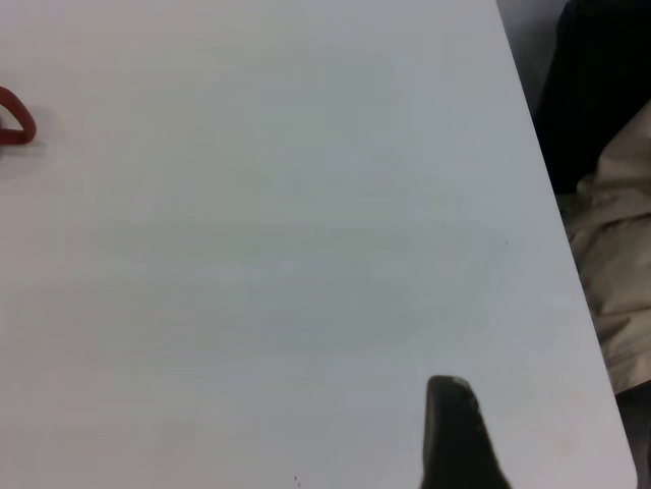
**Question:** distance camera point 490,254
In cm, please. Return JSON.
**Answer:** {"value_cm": 51.8}

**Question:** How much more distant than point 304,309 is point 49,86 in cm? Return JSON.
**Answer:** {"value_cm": 9.0}

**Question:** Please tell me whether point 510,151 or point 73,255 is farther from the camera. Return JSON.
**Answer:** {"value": "point 510,151"}

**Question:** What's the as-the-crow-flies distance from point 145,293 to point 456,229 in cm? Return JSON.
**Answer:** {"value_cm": 25.9}

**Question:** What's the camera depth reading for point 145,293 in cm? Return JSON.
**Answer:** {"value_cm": 47.3}

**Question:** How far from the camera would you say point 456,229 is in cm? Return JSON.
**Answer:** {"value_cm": 52.7}

